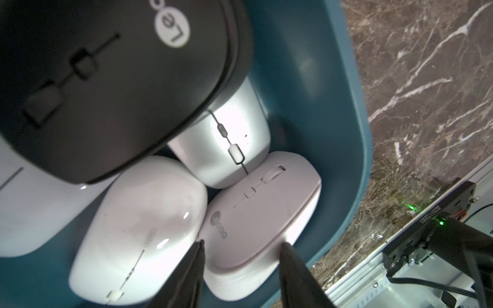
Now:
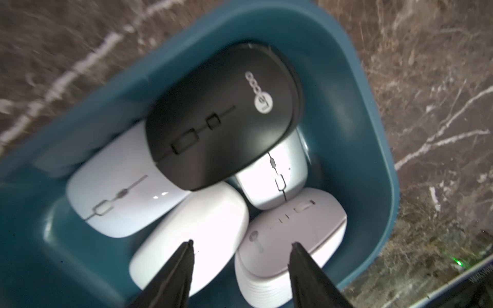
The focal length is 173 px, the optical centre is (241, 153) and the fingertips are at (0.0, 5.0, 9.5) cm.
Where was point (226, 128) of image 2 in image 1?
[112, 75]
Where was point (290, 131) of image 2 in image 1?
[231, 76]
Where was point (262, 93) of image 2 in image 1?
[167, 9]
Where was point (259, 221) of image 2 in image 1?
[220, 200]
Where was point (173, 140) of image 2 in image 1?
[23, 104]
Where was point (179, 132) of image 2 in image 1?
[29, 89]
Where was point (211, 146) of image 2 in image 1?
[97, 108]
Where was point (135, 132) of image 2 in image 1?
out of view
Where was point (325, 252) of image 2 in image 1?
[298, 225]
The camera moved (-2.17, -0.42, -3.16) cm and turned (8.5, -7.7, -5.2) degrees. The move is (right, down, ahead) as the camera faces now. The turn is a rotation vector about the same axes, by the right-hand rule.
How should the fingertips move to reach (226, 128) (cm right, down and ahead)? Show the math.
Same point in image 1: (112, 75)
Lens distortion: small
Corrected for the turn = (112, 75) rotated by (-8.5, 7.7, 5.2) degrees = (156, 100)
Disparity in x = 156 − 226 = -70 px
Pixels from centre = 156 − 241 = -85 px
Depth = (focal length × move right − pixels from centre × move ahead) ÷ disparity = (173 × (-2.17) − (-85) × (-3.16)) ÷ (-70) = (-375.41 − 268.6) ÷ (-70) = -644.01 ÷ (-70) = 9.2 cm
Right of the camera = (x − centre x) × depth ÷ focal length = (226 − 241) × 9.2 ÷ 173 = -0.8 cm
Down from the camera = (y − centre y) × depth ÷ focal length = (128 − 153) × 9.2 ÷ 173 = -1.3 cm
From the fingertips = (right, down, depth) − fingertips = (-0.8, -1.3, 9.2) − (0.0, 5.0, 9.5) = (-0.8, -6.3, -0.3) cm
If I closed now, would that point be between the fingertips? no
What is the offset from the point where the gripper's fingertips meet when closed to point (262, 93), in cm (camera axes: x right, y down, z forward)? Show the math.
Same point in image 1: (167, 9)
Lens distortion: small
Corrected for the turn = (167, 9) rotated by (-8.5, 7.7, 5.2) degrees = (209, 48)
Disparity in x = 209 − 262 = -53 px
Pixels from centre = 209 − 241 = -32 px
Depth = (focal length × move right − pixels from centre × move ahead) ÷ disparity = (173 × (-2.17) − (-32) × (-3.16)) ÷ (-53) = (-375.41 − 101.12) ÷ (-53) = -476.53 ÷ (-53) = 9.0 cm
Right of the camera ≈ 1.1 cm
Down from the camera ≈ -2.9 cm
From the fingertips = (right, down, depth) − fingertips = (1.1, -2.9, 9.0) − (0.0, 5.0, 9.5) = (1.1, -7.9, -0.5) cm
If I closed now, would that point be between the fingertips? no
